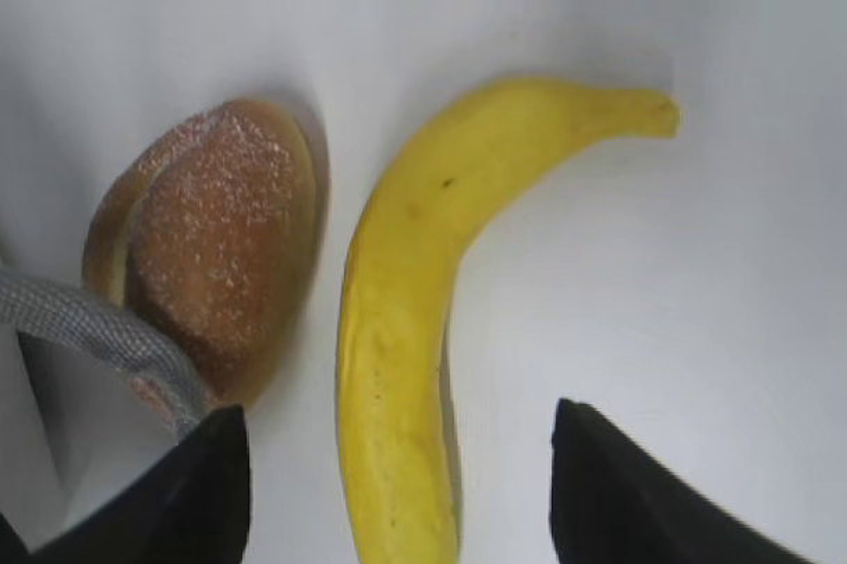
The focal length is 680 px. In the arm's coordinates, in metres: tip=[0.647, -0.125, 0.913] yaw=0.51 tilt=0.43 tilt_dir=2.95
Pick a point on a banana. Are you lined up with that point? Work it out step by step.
Banana: at (467, 163)
Spot straight below the gripper: (510, 330)
Gap right in the image ≈ -0.010 m
Gap up in the image ≈ 0.056 m
Image right, in the arm's axes = (cos(yaw), sin(yaw)) = (cos(0.51), sin(0.51)) = (0.873, 0.488)
Image up, in the arm's axes = (-sin(yaw), cos(yaw)) = (-0.488, 0.873)
Move = gap right × image right + gap up × image up = -0.010 × (0.873, 0.488) + 0.056 × (-0.488, 0.873) = (-0.036, 0.044) m
Target = tip + move = (0.647, -0.125) + (-0.036, 0.044) = (0.611, -0.081) m
Length of the move = √((-0.036)² + 0.044²) = 0.057 m
Lined up (within 0.02 m)? 0.057 ≥ 0.02, so no
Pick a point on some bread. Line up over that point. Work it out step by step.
Bread: at (201, 243)
Spot straight below the gripper: (510, 330)
Gap right in the image ≈ -0.083 m
Gap up in the image ≈ 0.032 m
Image right, in the arm's axes = (cos(yaw), sin(yaw)) = (cos(0.51), sin(0.51)) = (0.873, 0.488)
Image up, in the arm's axes = (-sin(yaw), cos(yaw)) = (-0.488, 0.873)
Move = gap right × image right + gap up × image up = -0.083 × (0.873, 0.488) + 0.032 × (-0.488, 0.873) = (-0.088, -0.013) m
Target = tip + move = (0.647, -0.125) + (-0.088, -0.013) = (0.559, -0.138) m
Length of the move = √((-0.088)² + (-0.013)²) = 0.089 m
Lined up before the move (within 0.02 m)? 0.089 ≥ 0.02, so no
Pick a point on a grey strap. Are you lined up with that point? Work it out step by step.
Grey strap: at (68, 316)
Spot straight below the gripper: (510, 330)
Gap right in the image ≈ -0.105 m
Gap up in the image ≈ 0.014 m
Image right, in the arm's axes = (cos(yaw), sin(yaw)) = (cos(0.51), sin(0.51)) = (0.873, 0.488)
Image up, in the arm's axes = (-sin(yaw), cos(yaw)) = (-0.488, 0.873)
Move = gap right × image right + gap up × image up = -0.105 × (0.873, 0.488) + 0.014 × (-0.488, 0.873) = (-0.098, -0.039) m
Target = tip + move = (0.647, -0.125) + (-0.098, -0.039) = (0.549, -0.164) m
Length of the move = √((-0.098)² + (-0.039)²) = 0.105 m
Lined up (within 0.02 m)? 0.105 ≥ 0.02, so no
